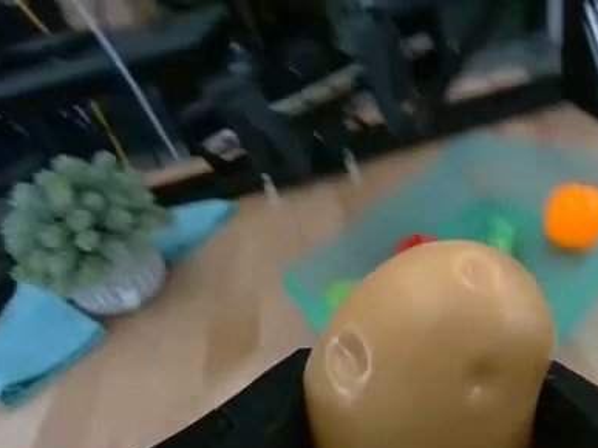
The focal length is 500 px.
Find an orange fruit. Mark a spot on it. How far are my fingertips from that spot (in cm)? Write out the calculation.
Where the fingertips would meet: pixel (414, 370), depth ≈ 11.0 cm
Orange fruit: pixel (577, 206), depth ≈ 40.0 cm
Ahead = object depth − fingertip depth = 40.0 − 11.0 = 29.0 cm
Right of the fingertips ≈ 15.8 cm
Down from the fingertips ≈ -8.1 cm
Distance = √(ahead² + right² + down²) = √(29.0² + 15.8² + (-8.1)²) = 34.0 cm
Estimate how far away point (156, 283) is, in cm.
50.6
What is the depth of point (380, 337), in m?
0.08
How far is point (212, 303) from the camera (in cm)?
48.3
